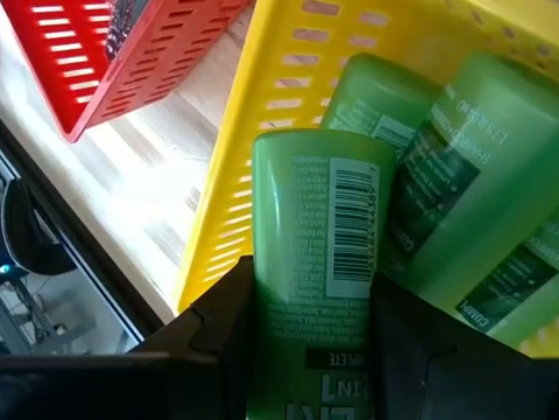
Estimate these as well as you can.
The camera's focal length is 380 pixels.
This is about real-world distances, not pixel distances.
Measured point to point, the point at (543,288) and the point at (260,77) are 3.4 inches apart.
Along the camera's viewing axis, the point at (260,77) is 4.1 inches out.
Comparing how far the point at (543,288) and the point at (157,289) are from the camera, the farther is the point at (157,289).
